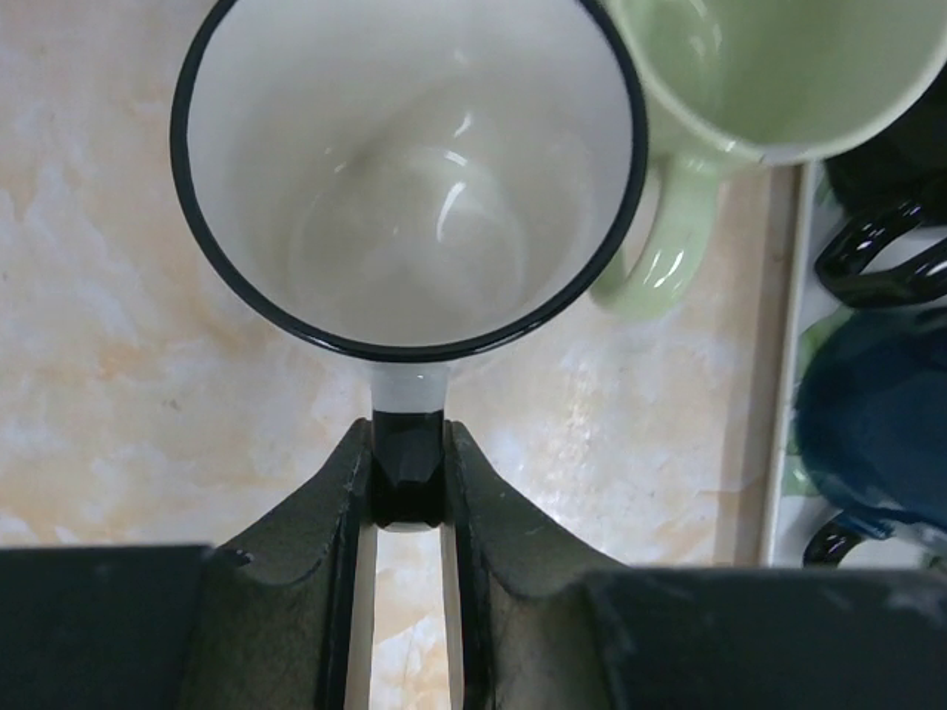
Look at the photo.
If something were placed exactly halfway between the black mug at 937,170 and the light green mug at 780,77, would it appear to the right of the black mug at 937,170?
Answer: no
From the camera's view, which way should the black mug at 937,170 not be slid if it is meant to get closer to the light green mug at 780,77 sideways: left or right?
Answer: right
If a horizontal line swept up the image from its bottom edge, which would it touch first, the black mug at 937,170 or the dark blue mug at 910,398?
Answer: the dark blue mug
